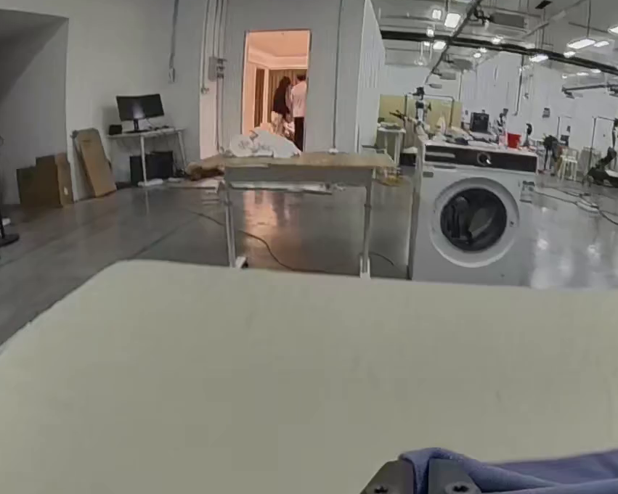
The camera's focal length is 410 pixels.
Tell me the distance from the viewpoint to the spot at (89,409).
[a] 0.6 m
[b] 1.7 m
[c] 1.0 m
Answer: a
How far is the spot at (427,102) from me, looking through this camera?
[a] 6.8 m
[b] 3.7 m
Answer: a
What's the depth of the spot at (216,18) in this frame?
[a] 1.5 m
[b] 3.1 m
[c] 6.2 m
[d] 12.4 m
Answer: c
